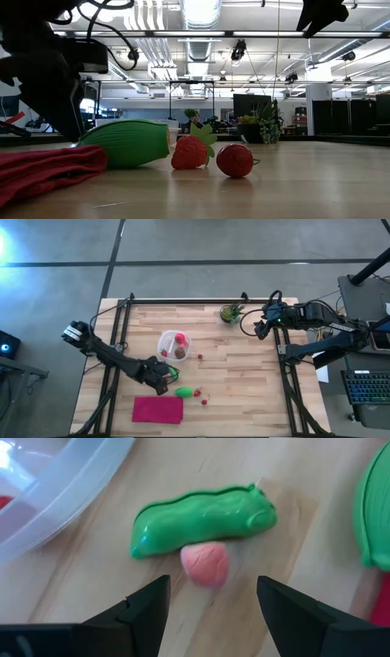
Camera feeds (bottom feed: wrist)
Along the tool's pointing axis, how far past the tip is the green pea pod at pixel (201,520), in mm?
25mm
